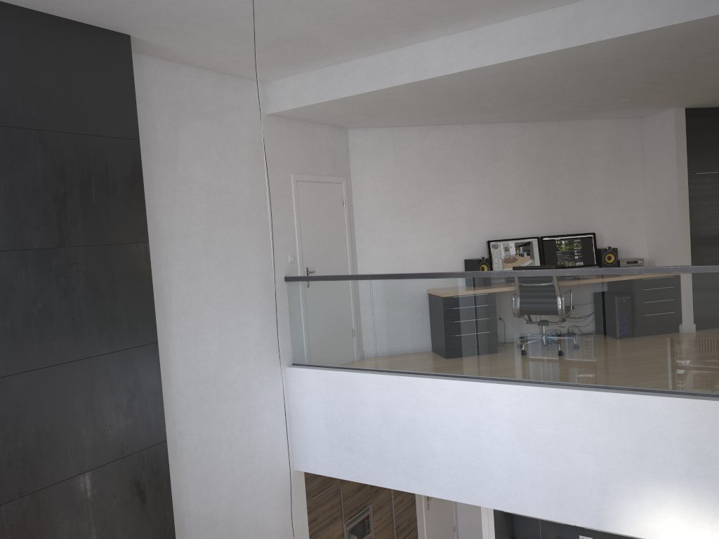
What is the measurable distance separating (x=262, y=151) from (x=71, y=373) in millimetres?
2865

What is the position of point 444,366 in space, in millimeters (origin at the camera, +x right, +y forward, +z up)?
(734, 5355, -836)

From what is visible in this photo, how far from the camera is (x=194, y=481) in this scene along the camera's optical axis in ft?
17.1

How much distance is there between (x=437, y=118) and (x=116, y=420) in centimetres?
460

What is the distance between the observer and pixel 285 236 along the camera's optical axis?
20.6 ft

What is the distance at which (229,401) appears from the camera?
18.3 ft

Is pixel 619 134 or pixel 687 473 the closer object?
pixel 687 473

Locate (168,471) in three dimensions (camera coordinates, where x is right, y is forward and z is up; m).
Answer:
(-1.41, 4.60, -1.50)

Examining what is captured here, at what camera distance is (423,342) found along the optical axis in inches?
214

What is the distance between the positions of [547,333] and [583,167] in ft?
12.3

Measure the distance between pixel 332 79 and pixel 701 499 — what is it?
439cm

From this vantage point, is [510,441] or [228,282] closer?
[510,441]

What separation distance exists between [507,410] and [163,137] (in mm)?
3532

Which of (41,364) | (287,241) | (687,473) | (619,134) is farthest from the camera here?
(619,134)

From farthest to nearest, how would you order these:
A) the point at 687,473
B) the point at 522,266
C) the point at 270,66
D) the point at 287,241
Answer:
the point at 522,266, the point at 287,241, the point at 270,66, the point at 687,473

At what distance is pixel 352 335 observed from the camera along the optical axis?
5.86m

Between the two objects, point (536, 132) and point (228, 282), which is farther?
point (536, 132)

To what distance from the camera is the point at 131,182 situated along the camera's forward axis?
440 cm

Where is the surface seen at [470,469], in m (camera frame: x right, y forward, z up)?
(0.92, 5.19, -1.67)

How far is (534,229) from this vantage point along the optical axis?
25.4ft

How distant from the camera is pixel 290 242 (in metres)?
6.33

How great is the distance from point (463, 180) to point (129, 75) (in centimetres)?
427

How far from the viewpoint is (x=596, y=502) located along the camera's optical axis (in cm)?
464
